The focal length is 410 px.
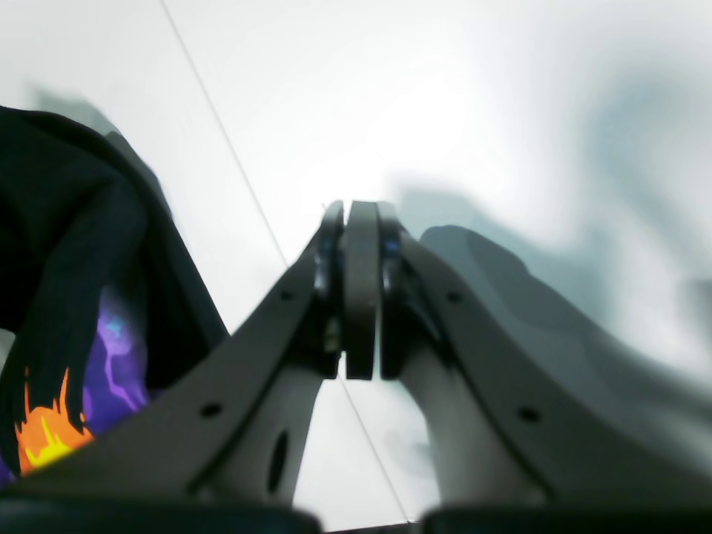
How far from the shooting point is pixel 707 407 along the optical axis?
4.63 inches

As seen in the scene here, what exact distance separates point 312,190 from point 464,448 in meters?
0.130

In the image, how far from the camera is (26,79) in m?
0.279

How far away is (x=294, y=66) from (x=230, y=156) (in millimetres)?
53

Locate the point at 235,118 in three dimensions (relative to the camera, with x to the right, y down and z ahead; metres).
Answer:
(-0.056, -0.069, 0.191)

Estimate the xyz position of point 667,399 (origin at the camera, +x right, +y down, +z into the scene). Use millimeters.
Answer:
(97, 41, 122)

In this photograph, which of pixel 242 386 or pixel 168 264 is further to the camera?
pixel 168 264

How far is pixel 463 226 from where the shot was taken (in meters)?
0.146

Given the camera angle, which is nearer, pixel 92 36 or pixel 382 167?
pixel 382 167

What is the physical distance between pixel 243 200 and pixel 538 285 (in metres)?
0.136

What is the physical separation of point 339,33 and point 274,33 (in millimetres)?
33

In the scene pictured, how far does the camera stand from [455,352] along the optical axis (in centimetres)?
7.0

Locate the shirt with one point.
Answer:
(4, 208)

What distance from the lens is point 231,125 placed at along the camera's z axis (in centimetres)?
19.3

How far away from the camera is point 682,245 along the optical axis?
0.378ft

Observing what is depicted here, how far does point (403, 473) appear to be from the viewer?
6.69 inches

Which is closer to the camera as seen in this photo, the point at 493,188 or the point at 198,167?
the point at 493,188

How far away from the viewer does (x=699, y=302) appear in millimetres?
115
